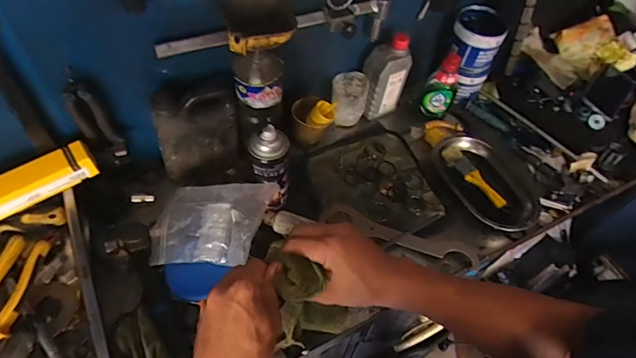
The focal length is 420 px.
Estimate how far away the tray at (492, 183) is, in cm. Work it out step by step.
Edge pixels: (440, 141), (532, 226)
True span ≈ 23.7 cm
Span in pixels = √((532 − 440)² + (226 − 141)²) = 125 px
Depth = focal length × true span ÷ span in pixels = 420 × 23.7 ÷ 125 = 79.6 cm
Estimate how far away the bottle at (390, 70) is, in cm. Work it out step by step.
Edge pixels: (405, 33), (368, 119)
True span ≈ 19.0 cm
Span in pixels = √((405 − 368)² + (119 − 33)²) = 94 px
Depth = focal length × true span ÷ span in pixels = 420 × 19.0 ÷ 94 = 84.9 cm
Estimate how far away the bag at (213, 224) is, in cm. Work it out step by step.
Edge pixels: (150, 265), (277, 185)
True span ≈ 23.3 cm
Span in pixels = √((277 − 150)² + (265 − 185)²) = 150 px
Depth = focal length × true span ÷ span in pixels = 420 × 23.3 ÷ 150 = 65.2 cm
